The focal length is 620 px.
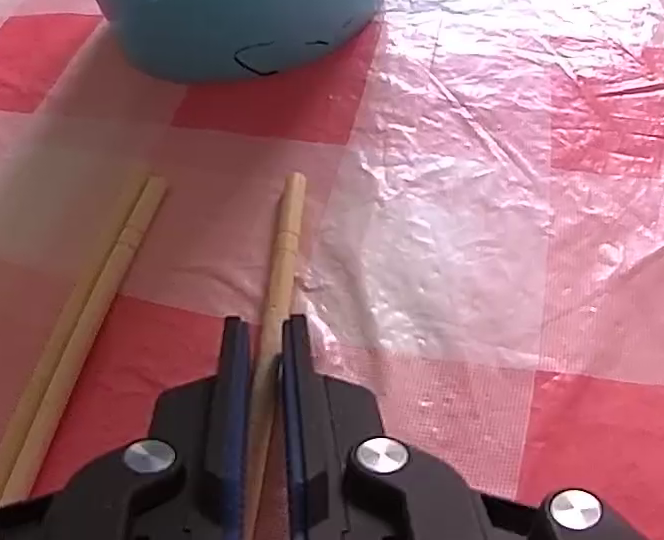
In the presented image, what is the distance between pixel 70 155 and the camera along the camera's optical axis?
17.3 cm

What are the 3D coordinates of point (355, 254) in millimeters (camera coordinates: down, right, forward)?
(-4, 6, 144)

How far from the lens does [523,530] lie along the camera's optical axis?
0.077 m

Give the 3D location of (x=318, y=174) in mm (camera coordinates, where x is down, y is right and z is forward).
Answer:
(-25, -3, 159)

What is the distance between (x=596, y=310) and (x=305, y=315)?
6.4cm

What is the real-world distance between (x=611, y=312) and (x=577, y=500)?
0.065 m

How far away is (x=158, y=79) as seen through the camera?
0.188 m

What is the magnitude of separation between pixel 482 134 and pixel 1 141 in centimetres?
15.2

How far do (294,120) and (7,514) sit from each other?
0.427 ft

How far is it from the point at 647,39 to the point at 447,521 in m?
0.171

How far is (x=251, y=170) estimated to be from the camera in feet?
0.533

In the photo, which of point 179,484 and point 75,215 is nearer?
point 179,484

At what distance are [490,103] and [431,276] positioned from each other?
0.194 ft

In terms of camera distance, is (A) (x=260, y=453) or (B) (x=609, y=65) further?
(B) (x=609, y=65)

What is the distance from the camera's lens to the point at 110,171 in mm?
168

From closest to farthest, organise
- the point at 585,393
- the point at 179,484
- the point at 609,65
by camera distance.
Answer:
the point at 179,484 → the point at 585,393 → the point at 609,65

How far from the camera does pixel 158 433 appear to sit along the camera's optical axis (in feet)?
0.301

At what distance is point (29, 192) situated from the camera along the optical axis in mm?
167

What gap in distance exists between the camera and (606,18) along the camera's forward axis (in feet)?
0.589

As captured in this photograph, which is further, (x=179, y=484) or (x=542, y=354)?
(x=542, y=354)

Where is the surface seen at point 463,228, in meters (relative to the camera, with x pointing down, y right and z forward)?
(-0.009, 0.031, 0.144)

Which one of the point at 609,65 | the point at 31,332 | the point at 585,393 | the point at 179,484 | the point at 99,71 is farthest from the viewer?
the point at 99,71

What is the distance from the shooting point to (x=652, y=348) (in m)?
0.121
